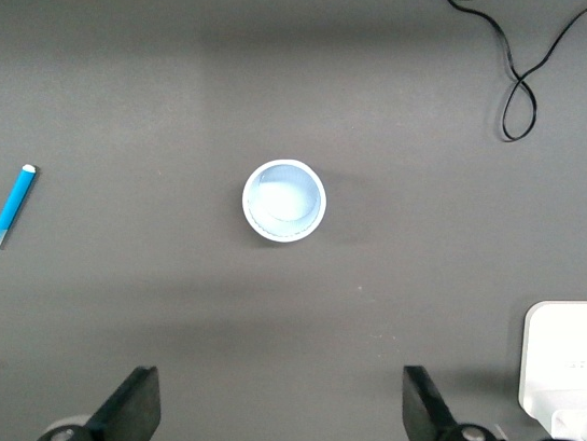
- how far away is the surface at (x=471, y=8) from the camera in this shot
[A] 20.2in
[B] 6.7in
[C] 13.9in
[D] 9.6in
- [A] 20.2in
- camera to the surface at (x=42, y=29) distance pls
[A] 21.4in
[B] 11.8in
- [A] 21.4in
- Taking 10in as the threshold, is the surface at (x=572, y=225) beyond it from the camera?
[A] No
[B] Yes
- [B] Yes
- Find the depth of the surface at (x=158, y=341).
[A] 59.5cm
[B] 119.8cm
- [A] 59.5cm
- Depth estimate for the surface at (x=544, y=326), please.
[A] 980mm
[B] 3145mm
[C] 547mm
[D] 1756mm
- [C] 547mm
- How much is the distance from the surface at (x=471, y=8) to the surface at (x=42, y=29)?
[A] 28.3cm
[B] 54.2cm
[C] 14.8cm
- [B] 54.2cm
